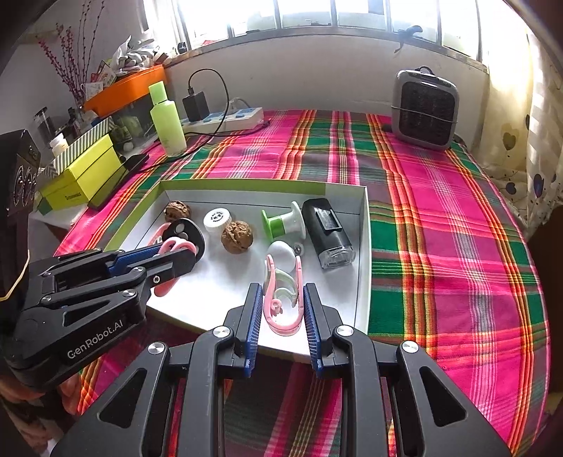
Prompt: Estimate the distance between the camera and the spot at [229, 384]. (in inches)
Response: 4.7

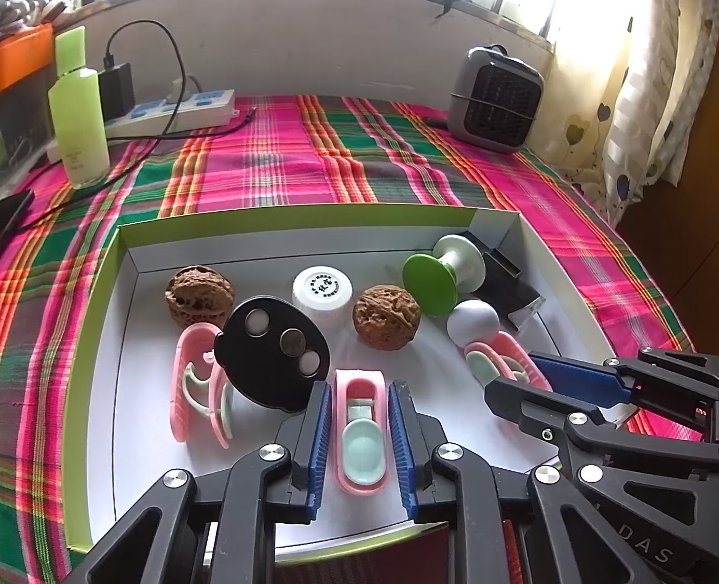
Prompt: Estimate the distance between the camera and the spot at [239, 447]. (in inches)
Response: 4.2

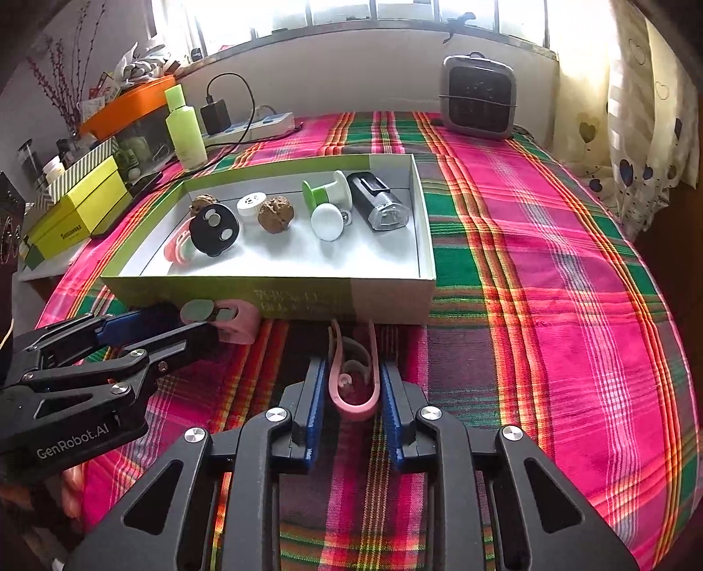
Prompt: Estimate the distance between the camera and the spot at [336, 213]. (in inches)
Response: 6.9

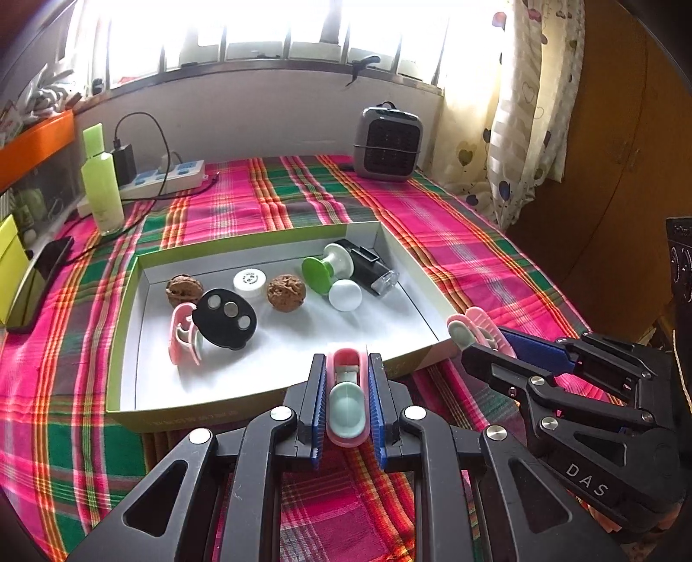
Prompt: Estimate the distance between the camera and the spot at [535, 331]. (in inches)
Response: 9.1

